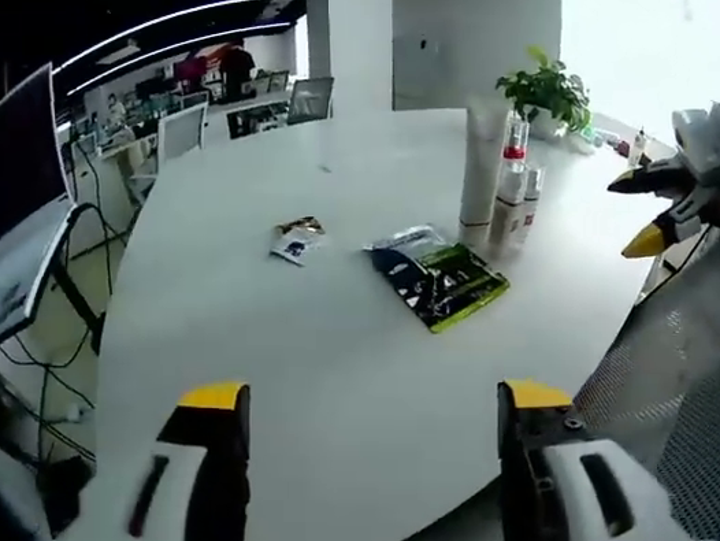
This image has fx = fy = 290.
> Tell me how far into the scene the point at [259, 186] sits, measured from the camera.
55.1 cm
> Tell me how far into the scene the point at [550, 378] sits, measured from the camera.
20.7 cm
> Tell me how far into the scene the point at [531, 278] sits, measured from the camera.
30.6 cm
